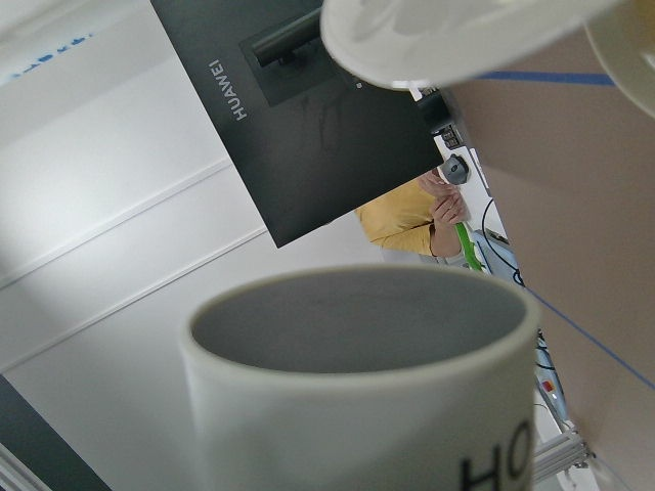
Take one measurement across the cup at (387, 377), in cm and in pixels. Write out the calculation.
True span ≈ 7.1 cm
Edges: (187, 377), (532, 377)
Apparent span = 532 - 187 = 345 px
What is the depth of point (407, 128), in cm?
78.6
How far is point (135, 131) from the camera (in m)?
2.442
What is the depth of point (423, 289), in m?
0.147
